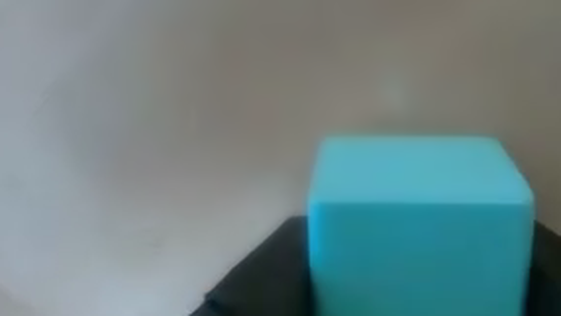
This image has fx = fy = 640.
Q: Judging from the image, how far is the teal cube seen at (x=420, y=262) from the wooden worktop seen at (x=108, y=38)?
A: The distance is about 7.3 centimeters.
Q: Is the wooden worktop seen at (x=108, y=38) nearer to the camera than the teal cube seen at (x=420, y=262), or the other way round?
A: It looks like the teal cube is nearer.
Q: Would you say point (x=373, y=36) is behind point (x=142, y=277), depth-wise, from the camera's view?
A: No.
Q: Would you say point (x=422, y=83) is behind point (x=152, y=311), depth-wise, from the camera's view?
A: No.
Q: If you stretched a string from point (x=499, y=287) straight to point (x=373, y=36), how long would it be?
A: Just about 4.8 centimeters.
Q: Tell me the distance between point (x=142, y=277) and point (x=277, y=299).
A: 6.6 centimeters
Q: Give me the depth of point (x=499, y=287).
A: Roughly 8.2 centimeters.
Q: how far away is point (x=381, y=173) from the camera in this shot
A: It's roughly 9.2 centimeters from the lens.
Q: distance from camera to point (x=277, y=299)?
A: It's roughly 7.6 centimeters from the lens.
